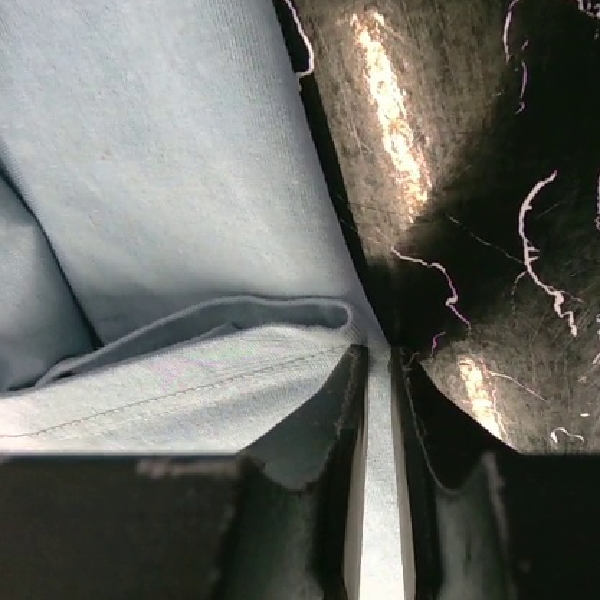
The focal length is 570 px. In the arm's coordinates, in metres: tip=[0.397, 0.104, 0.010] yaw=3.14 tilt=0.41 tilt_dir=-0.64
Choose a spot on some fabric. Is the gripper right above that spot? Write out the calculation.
Fabric: pixel (138, 279)
Where the gripper would land: (379, 358)
Offset right in the picture ~ -0.068 m
Offset up in the picture ~ 0.015 m
Picture right, in the arm's axes = (cos(yaw), sin(yaw)) = (cos(3.14), sin(3.14)) = (-1.000, 0.002)
Picture up, in the arm's axes = (-sin(yaw), cos(yaw)) = (-0.002, -1.000)
Move = offset right * picture right + offset up * picture up = -0.068 * (-1.000, 0.002) + 0.015 * (-0.002, -1.000) = (0.068, -0.015) m
Target = tip + move = (0.397, 0.104) + (0.068, -0.015) = (0.465, 0.089) m
Length of the move = sqrt(0.068**2 + (-0.015)**2) = 0.070 m
Lined up (within 0.02 m)? 0.070 >= 0.02, so no
